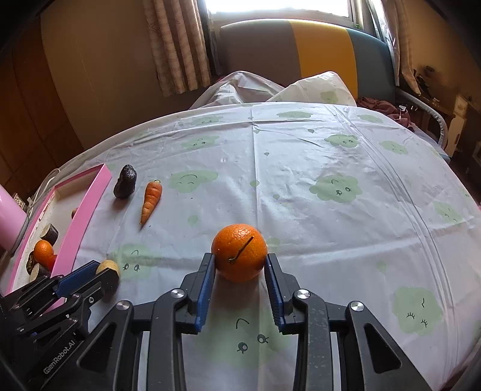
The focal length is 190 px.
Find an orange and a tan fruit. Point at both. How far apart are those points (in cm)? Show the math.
Orange: at (239, 245), depth ~ 11.7 cm
Tan fruit: at (110, 265), depth ~ 13.2 cm
Difference across the image ~ 12.0 cm
Depth difference = 13.2 - 11.7 = 1.5 cm
Distance = sqrt(difference across the image**2 + depth difference**2) = sqrt(12.0**2 + 1.5**2) = 12.1 cm
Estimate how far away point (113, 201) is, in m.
0.229
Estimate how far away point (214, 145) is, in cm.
27.7
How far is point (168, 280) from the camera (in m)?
0.140
